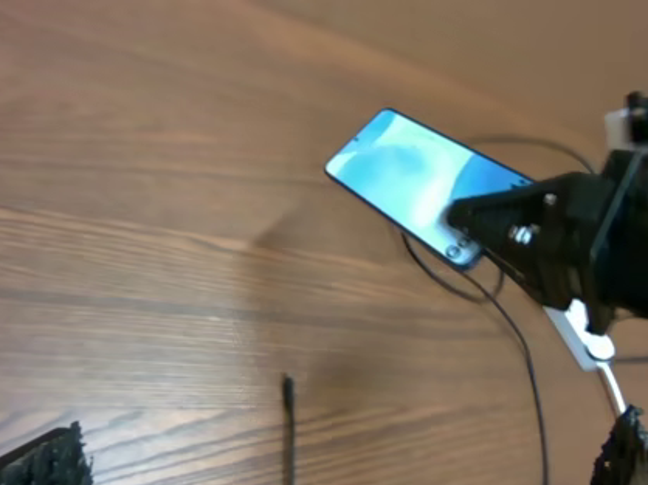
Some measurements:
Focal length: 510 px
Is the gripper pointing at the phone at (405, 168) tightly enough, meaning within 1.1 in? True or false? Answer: false
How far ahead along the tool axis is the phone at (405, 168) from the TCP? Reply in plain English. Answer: Looking down the gripper's axis, the fingertips are behind the phone at (405, 168) by 28.9 cm.
